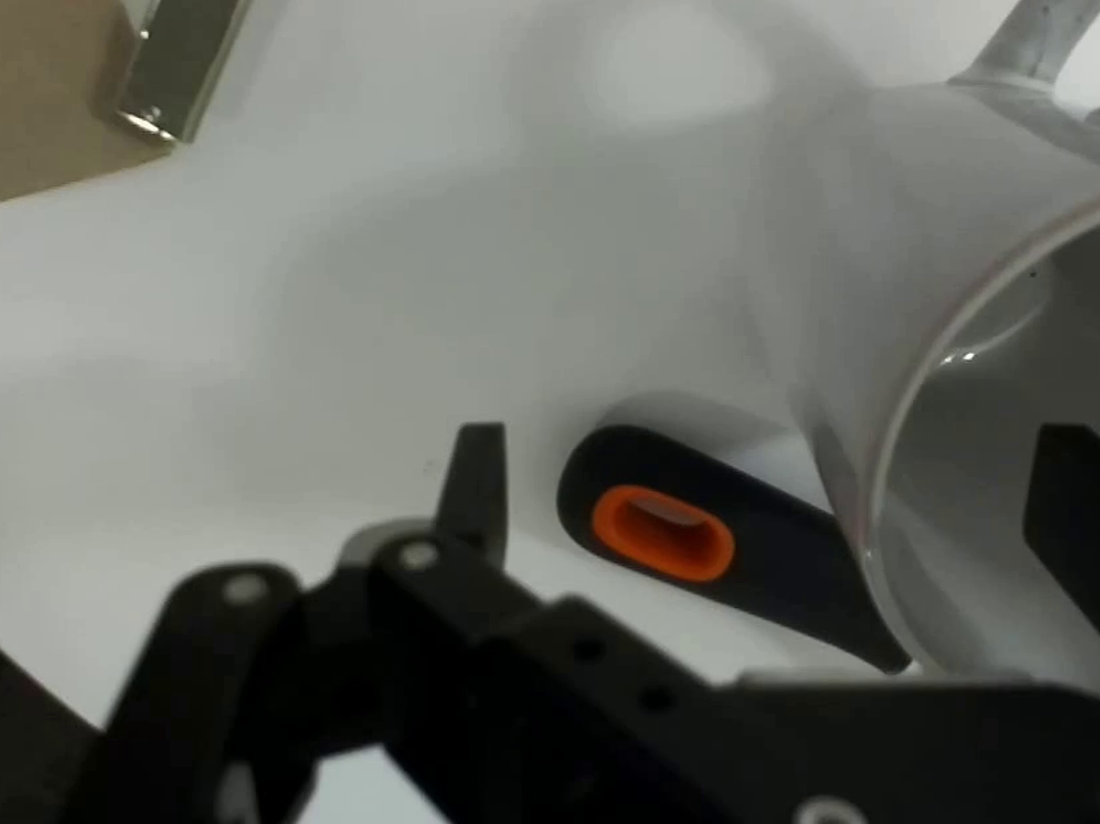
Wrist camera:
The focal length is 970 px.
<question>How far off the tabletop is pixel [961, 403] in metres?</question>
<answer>0.020</answer>
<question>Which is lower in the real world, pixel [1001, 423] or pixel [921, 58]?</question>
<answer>pixel [921, 58]</answer>
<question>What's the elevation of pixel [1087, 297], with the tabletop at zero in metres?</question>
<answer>0.018</answer>
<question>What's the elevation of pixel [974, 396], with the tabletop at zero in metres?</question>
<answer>0.019</answer>
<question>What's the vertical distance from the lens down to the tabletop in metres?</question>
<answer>0.238</answer>
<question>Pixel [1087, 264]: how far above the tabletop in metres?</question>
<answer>0.015</answer>
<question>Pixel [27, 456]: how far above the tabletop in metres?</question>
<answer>0.000</answer>
